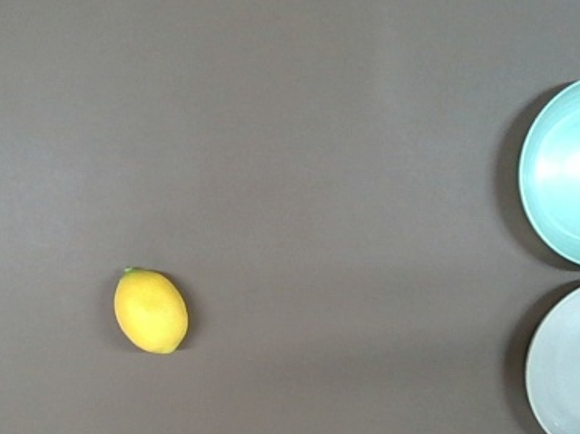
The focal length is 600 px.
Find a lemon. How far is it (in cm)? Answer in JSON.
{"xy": [149, 307], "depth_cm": 56.8}
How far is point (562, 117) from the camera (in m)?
0.61
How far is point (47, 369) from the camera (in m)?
0.63
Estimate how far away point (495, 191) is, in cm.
62.6
